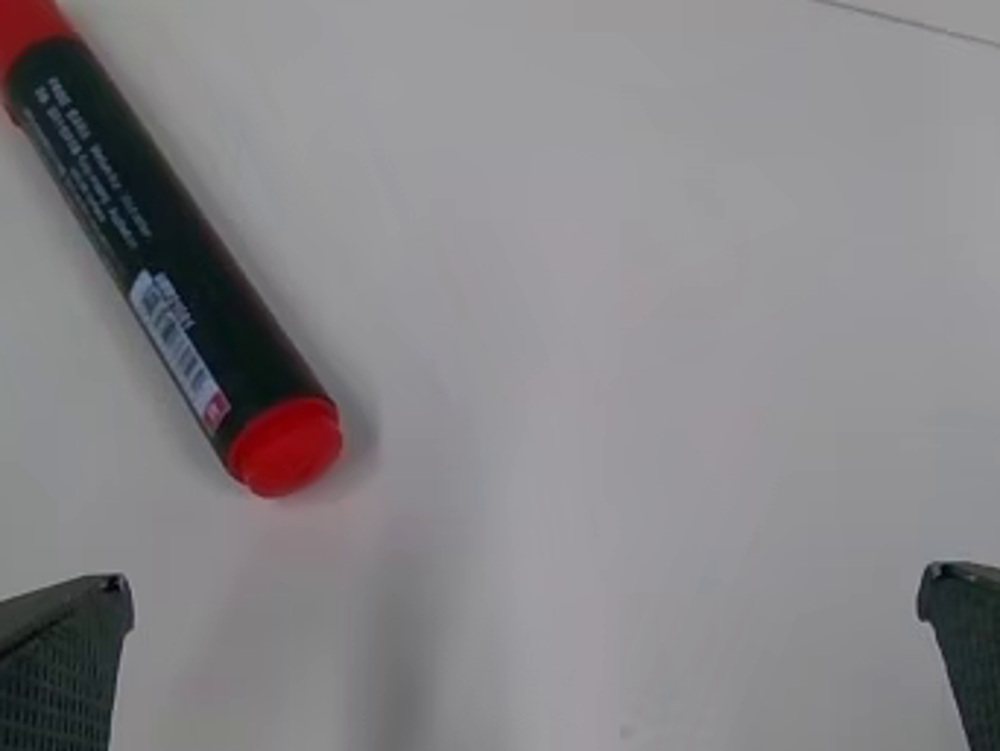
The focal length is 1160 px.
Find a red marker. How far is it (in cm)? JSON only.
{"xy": [267, 416], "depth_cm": 16.7}
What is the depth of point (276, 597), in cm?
17.1
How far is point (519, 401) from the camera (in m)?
0.19
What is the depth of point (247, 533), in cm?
17.6
